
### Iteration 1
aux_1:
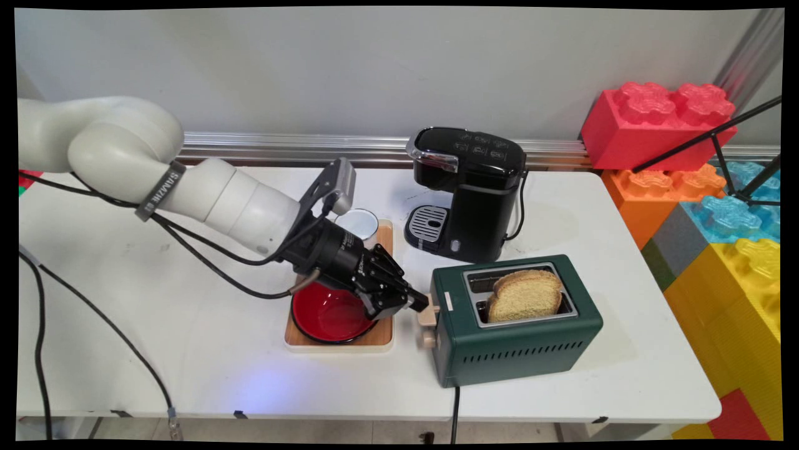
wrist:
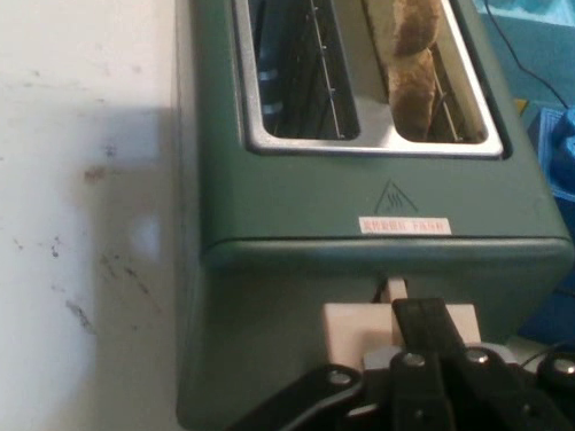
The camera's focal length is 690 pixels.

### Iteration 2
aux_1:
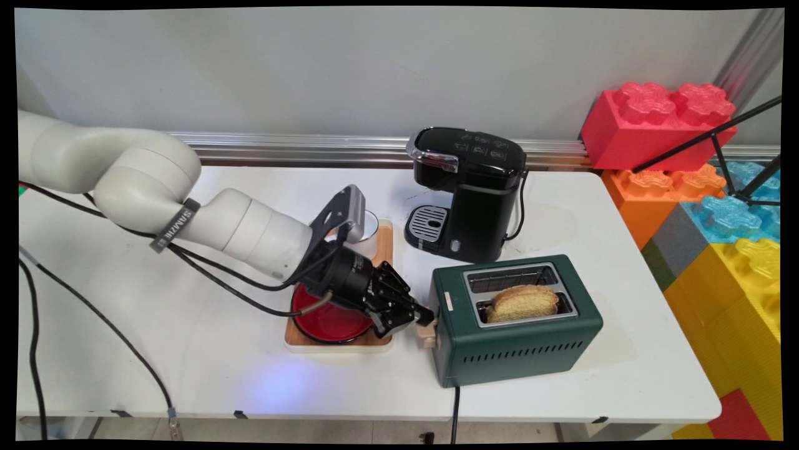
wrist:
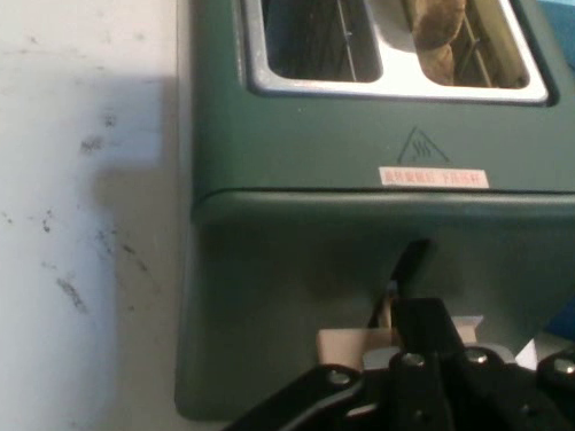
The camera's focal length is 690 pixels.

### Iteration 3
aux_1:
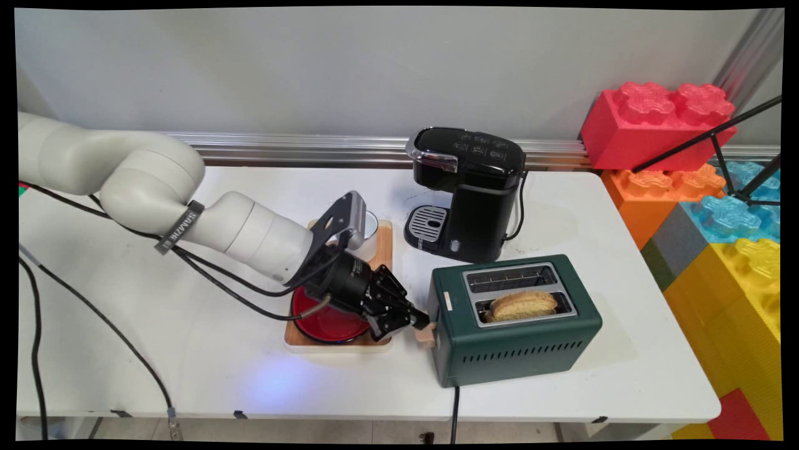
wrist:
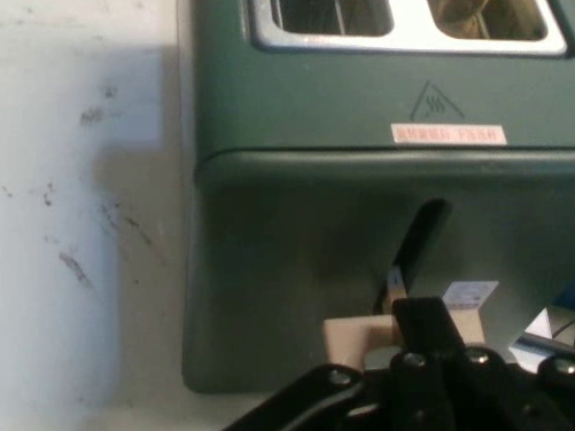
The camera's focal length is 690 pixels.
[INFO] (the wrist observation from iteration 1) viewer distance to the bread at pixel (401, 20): 23 centimetres
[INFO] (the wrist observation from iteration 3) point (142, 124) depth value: 38 centimetres
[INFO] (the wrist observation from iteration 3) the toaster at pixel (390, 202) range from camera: 18 centimetres
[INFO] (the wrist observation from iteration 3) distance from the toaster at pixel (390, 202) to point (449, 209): 2 centimetres
